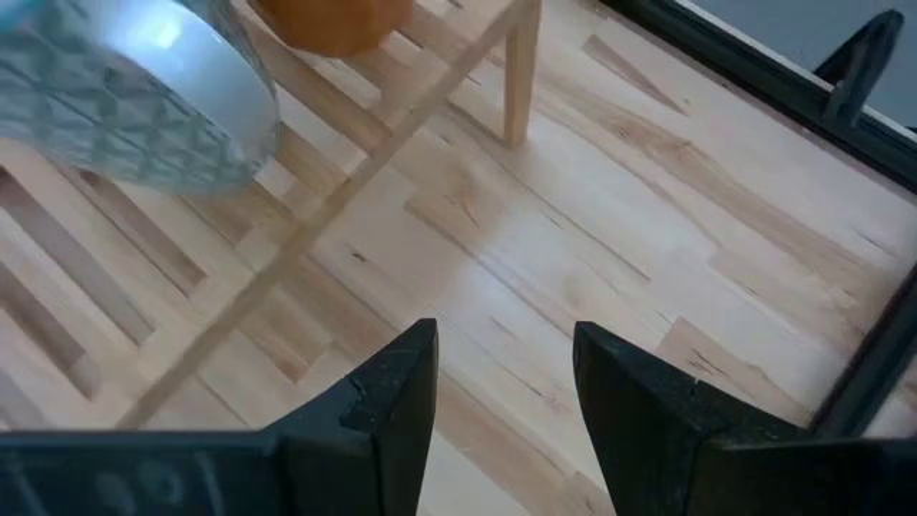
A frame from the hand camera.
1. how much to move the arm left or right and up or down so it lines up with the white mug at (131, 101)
Left 4.0 inches and up 2.1 inches
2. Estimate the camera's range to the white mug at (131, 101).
About 4.9 inches
